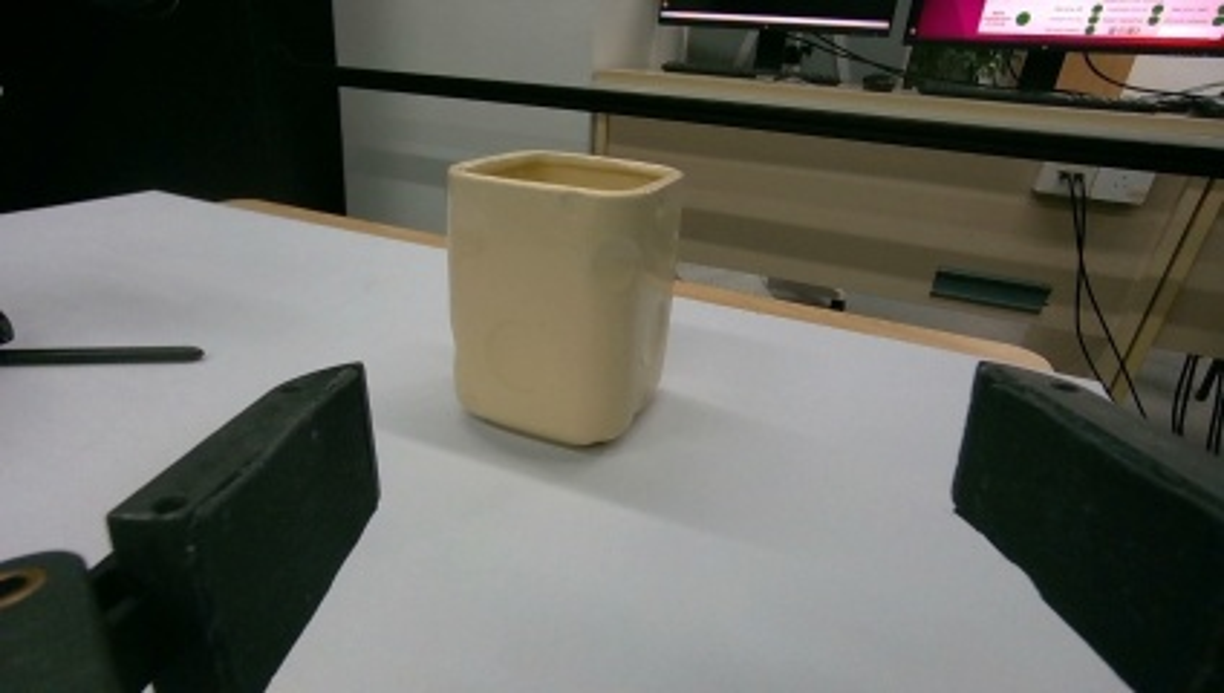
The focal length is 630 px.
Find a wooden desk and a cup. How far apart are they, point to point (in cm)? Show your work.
Wooden desk: pixel (925, 186), depth ~ 124.7 cm
Cup: pixel (564, 295), depth ~ 23.0 cm
Gap in the image plane ~ 71.1 cm
Depth gap = 124.7 - 23.0 = 101.7 cm
Straight-line distance = sqrt(gap in the image plane**2 + depth gap**2) = sqrt(71.1**2 + 101.7**2) = 124.1 cm
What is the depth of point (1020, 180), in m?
1.175
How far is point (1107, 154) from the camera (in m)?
0.885
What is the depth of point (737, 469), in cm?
25.9
